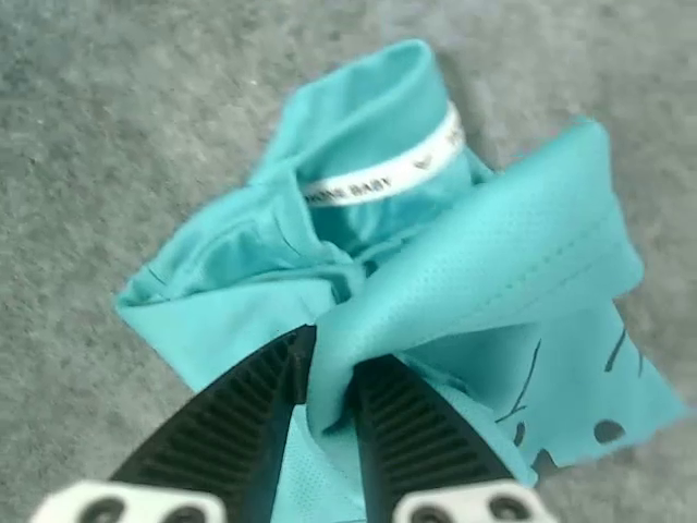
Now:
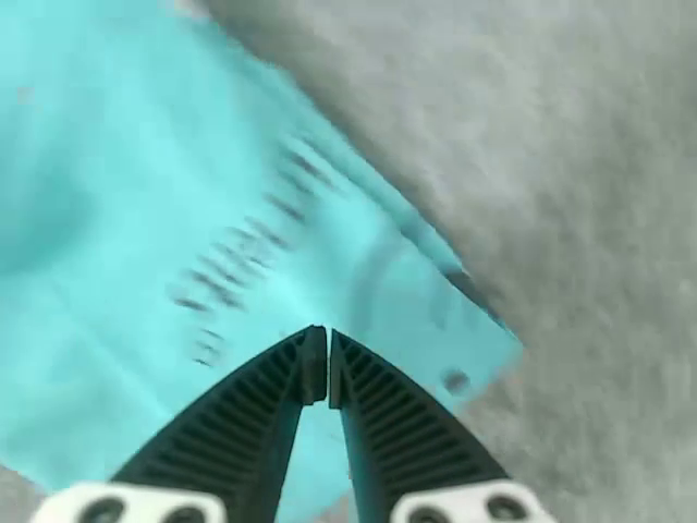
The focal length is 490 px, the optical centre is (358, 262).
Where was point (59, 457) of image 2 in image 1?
hidden
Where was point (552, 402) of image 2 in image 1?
[671, 459]
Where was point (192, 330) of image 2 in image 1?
hidden
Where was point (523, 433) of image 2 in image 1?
[641, 485]
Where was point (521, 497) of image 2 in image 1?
on the gripper
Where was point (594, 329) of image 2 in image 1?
out of view
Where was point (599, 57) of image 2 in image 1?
out of view
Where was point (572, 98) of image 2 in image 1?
out of view
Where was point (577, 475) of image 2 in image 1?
out of view
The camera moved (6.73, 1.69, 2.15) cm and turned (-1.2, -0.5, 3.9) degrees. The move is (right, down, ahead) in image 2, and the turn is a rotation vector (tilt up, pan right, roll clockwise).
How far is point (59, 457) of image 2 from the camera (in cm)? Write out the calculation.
In image 1: hidden, so can't triangulate
Depth ≈ 18.6 cm
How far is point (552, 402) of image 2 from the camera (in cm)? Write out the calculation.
In image 1: (671, 459)
Lens distortion: small
Without the rotation = (671, 459) rotated by (1.2, 0.5, -3.9) degrees = (687, 427)
Parallax in x = 687 − 552 = 135 px
Pixels from centre = 687 − 358 = 329 px
Depth = (focal length × move right − pixels from centre × move ahead) / parallax = (490 × 6.73 − 329 × 2.15) / 135 = (3297.7 − 707.35) / 135 = 2590.35 / 135 = 19.2 cm
